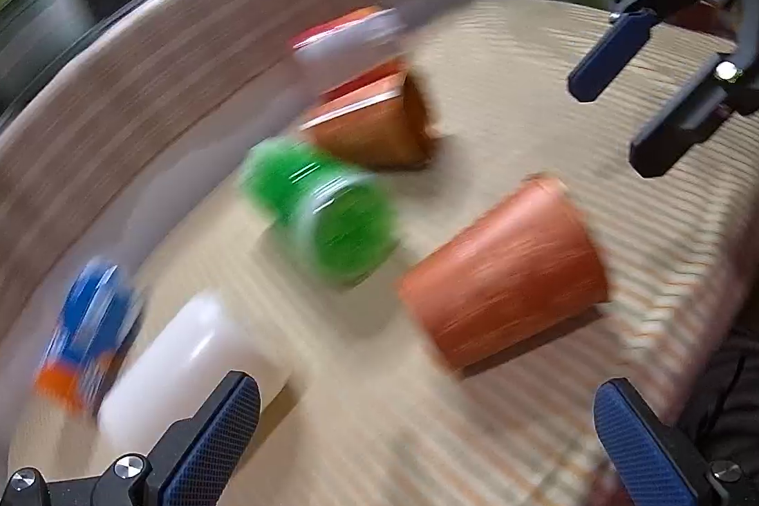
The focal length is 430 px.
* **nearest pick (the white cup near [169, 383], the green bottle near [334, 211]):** The white cup
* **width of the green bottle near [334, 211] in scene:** 2.2 in
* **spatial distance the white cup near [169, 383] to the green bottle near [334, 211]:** 5.0 in
